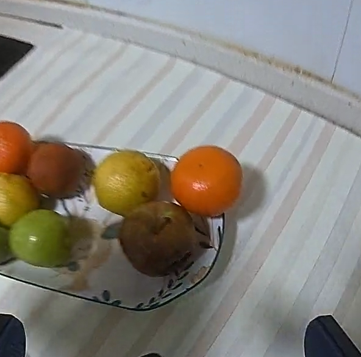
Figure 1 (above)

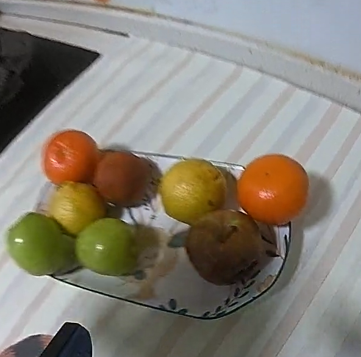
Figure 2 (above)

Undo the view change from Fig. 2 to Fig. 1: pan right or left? left
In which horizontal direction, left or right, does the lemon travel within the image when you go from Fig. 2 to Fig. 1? left
